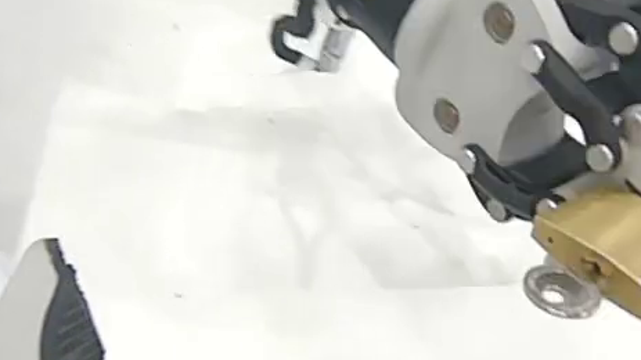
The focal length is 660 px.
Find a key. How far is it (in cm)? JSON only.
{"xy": [560, 294], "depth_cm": 19.3}
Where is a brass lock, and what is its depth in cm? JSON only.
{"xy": [627, 261], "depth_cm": 16.6}
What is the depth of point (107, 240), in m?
0.37
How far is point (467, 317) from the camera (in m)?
0.35
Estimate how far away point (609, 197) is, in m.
0.19
